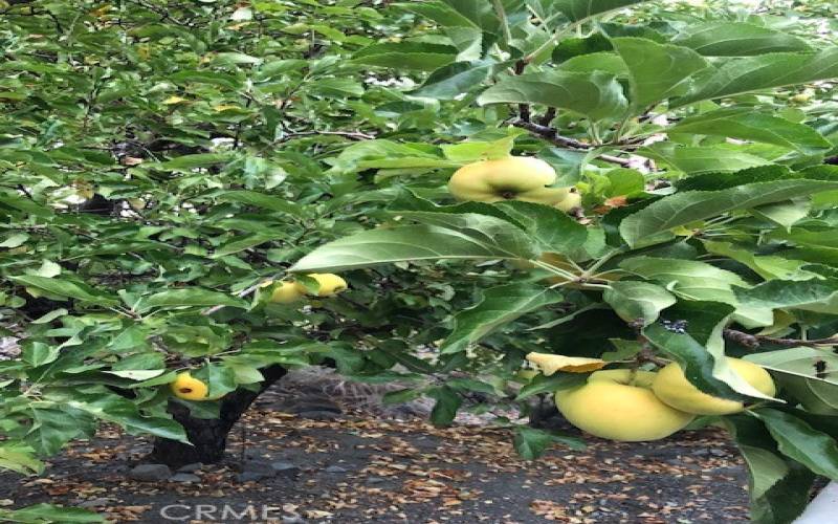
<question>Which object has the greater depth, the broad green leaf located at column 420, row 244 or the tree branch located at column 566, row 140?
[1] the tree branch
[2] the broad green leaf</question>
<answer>1</answer>
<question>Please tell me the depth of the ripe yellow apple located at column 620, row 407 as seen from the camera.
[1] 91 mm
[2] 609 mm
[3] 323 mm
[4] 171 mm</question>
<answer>2</answer>
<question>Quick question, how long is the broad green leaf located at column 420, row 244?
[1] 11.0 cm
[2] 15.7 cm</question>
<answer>1</answer>
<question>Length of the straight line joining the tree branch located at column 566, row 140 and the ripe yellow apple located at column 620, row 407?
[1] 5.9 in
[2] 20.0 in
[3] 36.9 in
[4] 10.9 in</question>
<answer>1</answer>
